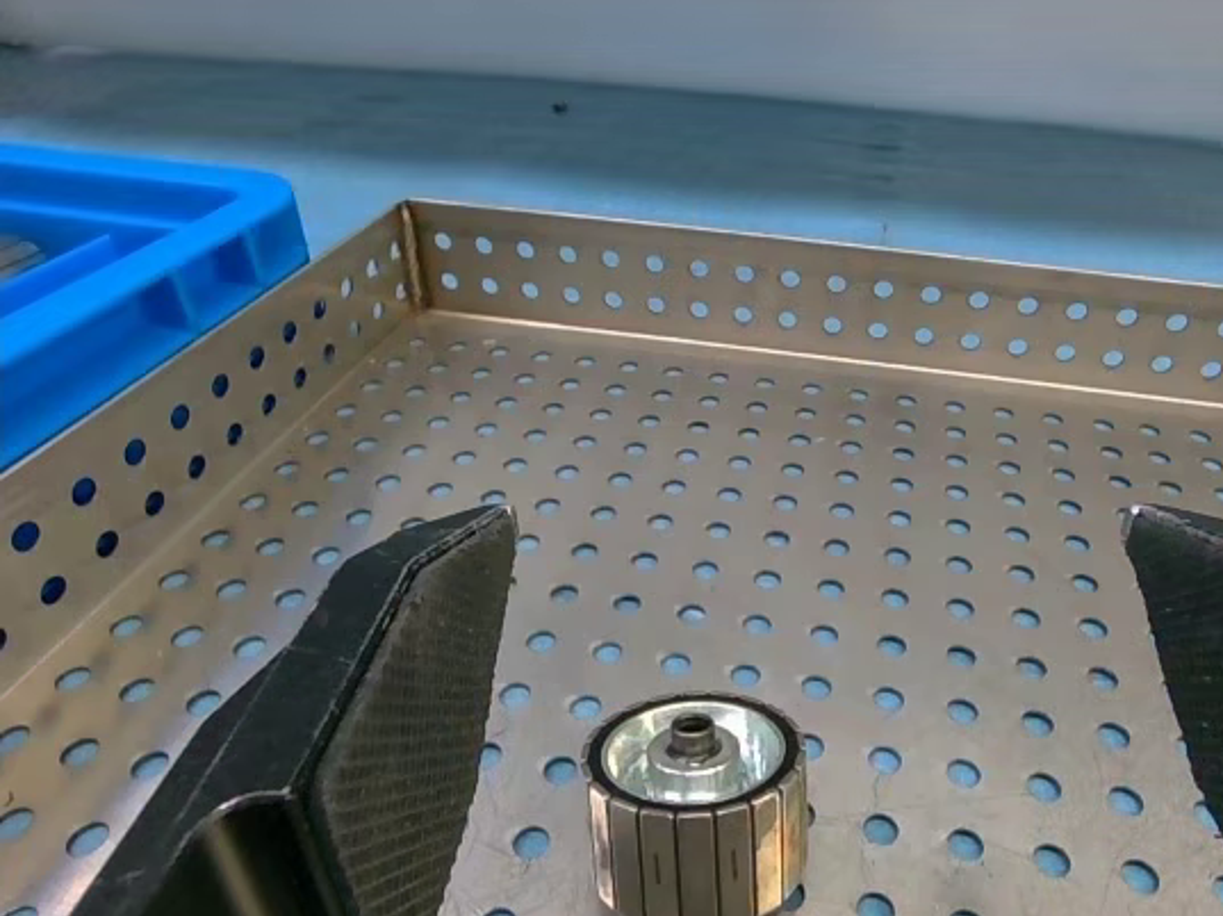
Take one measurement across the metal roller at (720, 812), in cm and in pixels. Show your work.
Actual size ~ 3.5 cm
Endpoints: (591, 820), (807, 808)
Apparent size = sqrt((807 - 591)**2 + (820 - 808)**2) = 216 px
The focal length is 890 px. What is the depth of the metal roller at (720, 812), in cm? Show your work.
Depth = focal length * actual size / apparent size = 890 * 3.5 / 216 = 14.4 cm
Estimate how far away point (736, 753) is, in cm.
14.7
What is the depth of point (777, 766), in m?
0.144
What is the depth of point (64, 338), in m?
0.189
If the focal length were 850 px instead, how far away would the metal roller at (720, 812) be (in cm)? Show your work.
Depth = focal length * actual size / apparent size = 850 * 3.5 / 216 = 13.8 cm
